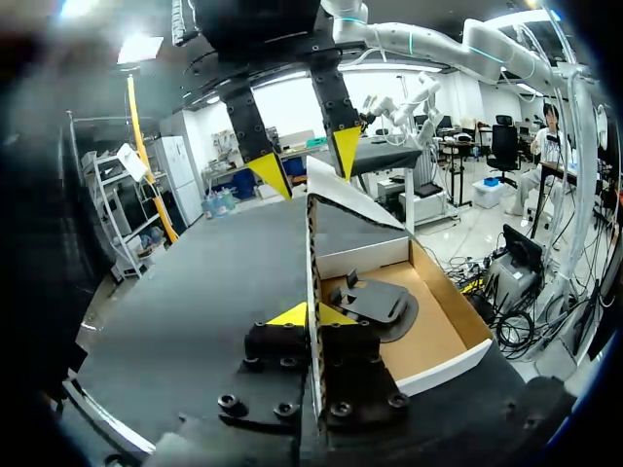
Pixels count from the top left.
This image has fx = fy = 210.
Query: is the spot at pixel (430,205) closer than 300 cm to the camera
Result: yes
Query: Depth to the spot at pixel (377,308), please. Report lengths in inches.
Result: Its depth is about 7.7 in.
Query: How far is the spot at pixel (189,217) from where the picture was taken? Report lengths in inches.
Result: 141.4 in, roughly.
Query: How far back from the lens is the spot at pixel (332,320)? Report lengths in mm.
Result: Roughly 91 mm.
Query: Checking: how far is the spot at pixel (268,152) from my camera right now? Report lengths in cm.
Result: The spot at pixel (268,152) sits about 12.1 cm away.
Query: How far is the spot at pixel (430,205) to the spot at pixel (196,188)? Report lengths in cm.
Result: Around 447.3 cm.
